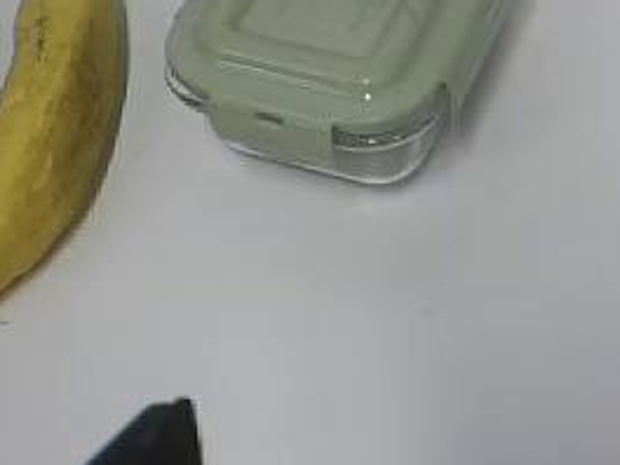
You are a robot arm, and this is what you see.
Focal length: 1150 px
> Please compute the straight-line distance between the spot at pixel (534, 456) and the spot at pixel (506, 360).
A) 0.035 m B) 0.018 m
A)
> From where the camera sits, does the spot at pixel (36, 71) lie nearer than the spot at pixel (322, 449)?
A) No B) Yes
A)
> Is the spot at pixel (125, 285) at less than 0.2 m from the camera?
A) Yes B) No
B)
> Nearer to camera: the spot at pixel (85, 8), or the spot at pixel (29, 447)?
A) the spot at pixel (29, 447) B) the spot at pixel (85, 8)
A)
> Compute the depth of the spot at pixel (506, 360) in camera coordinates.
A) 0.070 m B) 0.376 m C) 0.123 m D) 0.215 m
B)
